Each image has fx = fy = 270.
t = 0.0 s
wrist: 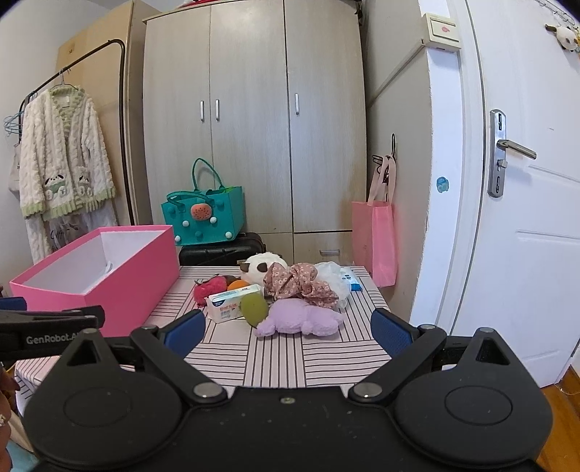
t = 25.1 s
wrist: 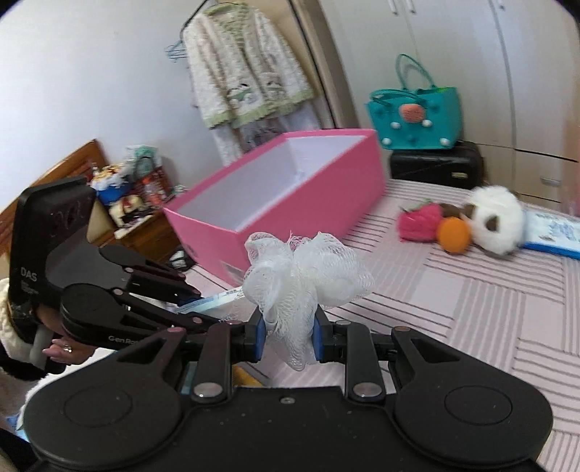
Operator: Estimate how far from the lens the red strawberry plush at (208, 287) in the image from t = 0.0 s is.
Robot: around 43.3 cm
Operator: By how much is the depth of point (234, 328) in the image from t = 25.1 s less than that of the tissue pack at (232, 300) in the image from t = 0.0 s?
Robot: 29.1 cm
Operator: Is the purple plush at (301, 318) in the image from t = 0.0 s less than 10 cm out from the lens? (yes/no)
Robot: no
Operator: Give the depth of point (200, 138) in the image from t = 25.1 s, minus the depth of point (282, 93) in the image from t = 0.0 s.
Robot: 57.1 cm
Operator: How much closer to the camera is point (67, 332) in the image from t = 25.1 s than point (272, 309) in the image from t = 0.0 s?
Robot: 25.3 cm
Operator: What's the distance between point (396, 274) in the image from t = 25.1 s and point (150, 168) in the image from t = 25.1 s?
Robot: around 155.7 cm
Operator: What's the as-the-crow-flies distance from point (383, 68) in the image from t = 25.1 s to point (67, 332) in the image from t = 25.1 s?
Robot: around 121.6 cm
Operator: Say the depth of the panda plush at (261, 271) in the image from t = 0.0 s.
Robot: around 43.1 cm
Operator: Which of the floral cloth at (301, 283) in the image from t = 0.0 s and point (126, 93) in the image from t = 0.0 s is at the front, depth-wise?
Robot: the floral cloth at (301, 283) in the image from t = 0.0 s
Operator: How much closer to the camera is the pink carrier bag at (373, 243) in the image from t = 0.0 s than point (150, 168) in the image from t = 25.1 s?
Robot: 60.0 cm
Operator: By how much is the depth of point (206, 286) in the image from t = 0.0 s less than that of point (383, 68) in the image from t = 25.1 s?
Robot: 43.4 cm
